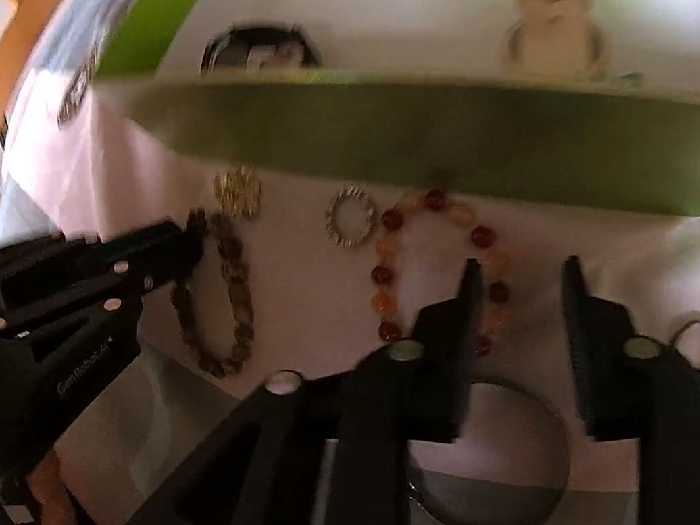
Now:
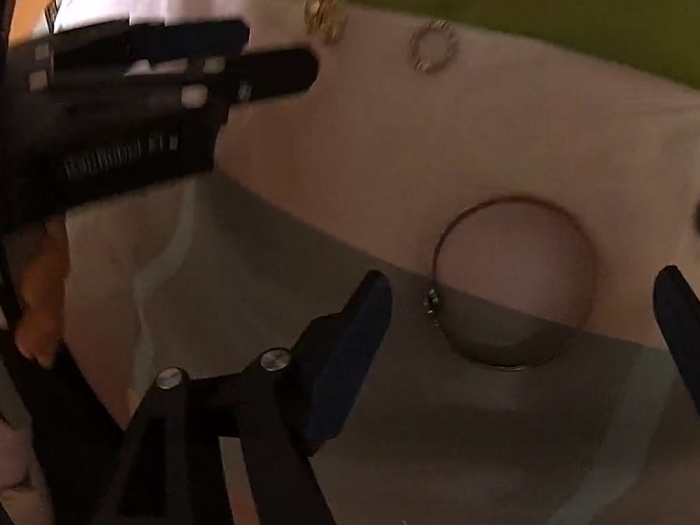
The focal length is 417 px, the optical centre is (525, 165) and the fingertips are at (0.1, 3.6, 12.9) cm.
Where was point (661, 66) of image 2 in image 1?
[609, 201]
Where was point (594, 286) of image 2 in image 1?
[568, 449]
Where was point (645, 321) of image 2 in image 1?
[629, 469]
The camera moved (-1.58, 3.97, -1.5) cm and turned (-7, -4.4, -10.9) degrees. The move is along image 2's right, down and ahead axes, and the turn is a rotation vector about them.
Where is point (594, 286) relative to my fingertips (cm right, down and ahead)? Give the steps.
Same point in image 1: (568, 449)
Lens distortion: too large to triangulate
Depth ~ 13.6 cm
Right of the camera ~ 2.3 cm
Down from the camera ~ 4.1 cm
Offset = (right, down, depth) - fingertips = (2.3, 4.1, 13.6) - (0.1, 3.6, 12.9) = (2.2, 0.5, 0.7) cm
Between the fingers? maybe
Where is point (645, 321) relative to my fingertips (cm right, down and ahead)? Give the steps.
Same point in image 1: (629, 469)
Lens distortion: too large to triangulate
Depth ~ 13.1 cm
Right of the camera ~ 4.1 cm
Down from the camera ~ 5.3 cm
Offset = (right, down, depth) - fingertips = (4.1, 5.3, 13.1) - (0.1, 3.6, 12.9) = (4.0, 1.7, 0.2) cm
Between the fingers? maybe
